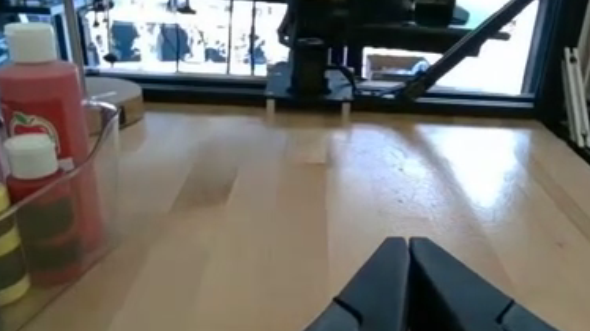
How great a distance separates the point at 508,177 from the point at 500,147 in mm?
94

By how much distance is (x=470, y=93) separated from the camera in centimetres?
78.0

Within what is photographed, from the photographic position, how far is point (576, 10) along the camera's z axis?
66.7 centimetres

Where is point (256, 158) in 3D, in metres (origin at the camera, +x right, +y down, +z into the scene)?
(-0.041, -0.008, 0.582)

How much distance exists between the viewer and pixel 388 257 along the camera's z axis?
9.2 cm

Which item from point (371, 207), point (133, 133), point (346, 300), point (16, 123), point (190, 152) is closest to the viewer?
point (346, 300)

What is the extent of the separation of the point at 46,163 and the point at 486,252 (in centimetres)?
33.5

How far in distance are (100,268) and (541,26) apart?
0.667 metres

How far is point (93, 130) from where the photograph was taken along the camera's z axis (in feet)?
1.353

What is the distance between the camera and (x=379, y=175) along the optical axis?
0.551m

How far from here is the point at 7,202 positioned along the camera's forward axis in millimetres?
337

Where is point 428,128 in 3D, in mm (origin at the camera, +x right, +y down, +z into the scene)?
(185, -51, 692)

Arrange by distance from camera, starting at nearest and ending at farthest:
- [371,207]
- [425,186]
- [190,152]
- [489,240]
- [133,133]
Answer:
[489,240] → [371,207] → [425,186] → [190,152] → [133,133]

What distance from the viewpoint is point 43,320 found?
341mm

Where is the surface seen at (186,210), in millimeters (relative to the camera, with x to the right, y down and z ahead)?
(-95, 41, 474)

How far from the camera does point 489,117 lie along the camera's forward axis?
0.750 m

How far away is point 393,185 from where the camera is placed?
531 mm

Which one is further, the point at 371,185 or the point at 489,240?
the point at 371,185

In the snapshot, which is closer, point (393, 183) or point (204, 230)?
point (204, 230)

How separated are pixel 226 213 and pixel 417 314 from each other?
39.2 centimetres

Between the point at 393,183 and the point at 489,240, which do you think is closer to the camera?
the point at 489,240

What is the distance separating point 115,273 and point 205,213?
10.2cm
